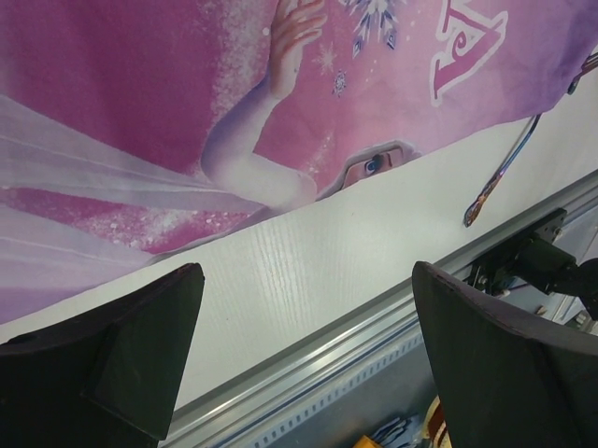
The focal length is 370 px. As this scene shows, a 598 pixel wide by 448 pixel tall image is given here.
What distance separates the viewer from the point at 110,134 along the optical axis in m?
0.166

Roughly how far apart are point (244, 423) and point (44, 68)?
35.8 cm

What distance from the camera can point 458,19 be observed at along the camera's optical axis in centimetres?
24.4

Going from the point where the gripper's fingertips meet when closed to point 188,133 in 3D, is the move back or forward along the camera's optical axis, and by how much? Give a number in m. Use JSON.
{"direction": "forward", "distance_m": 0.035}

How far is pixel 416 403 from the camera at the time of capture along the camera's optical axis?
0.660 metres

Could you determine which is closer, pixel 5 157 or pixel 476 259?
pixel 5 157

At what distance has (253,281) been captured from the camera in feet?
0.909

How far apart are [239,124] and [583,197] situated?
0.633 meters

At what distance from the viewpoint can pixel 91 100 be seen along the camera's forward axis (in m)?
0.156

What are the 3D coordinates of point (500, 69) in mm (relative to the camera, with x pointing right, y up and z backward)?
(160, 126, -293)

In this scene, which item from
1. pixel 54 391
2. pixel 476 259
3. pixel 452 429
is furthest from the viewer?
pixel 476 259

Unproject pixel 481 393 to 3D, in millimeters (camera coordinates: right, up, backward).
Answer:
(45, -42, -90)

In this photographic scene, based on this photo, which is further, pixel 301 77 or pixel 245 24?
pixel 301 77

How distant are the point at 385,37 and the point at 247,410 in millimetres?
351

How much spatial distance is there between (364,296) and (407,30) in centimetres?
24.9

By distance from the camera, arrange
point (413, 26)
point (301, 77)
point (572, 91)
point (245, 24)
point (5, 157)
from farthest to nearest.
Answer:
1. point (572, 91)
2. point (413, 26)
3. point (301, 77)
4. point (245, 24)
5. point (5, 157)

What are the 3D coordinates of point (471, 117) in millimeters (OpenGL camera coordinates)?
(142, 91, -306)

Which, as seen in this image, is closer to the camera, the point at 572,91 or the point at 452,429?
the point at 452,429

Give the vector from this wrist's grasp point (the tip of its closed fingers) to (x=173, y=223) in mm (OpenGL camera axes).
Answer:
(-74, 20, -55)

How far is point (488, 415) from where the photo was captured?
0.285 ft

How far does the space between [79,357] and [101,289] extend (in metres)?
0.158

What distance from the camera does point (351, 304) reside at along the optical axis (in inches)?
14.72

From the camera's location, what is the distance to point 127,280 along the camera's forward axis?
0.711 ft

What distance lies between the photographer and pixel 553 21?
11.78 inches

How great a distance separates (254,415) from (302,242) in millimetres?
216

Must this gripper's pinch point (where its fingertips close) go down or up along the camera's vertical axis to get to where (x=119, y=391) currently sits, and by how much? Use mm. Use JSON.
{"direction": "down", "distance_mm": 20}

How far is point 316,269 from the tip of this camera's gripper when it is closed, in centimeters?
16.3
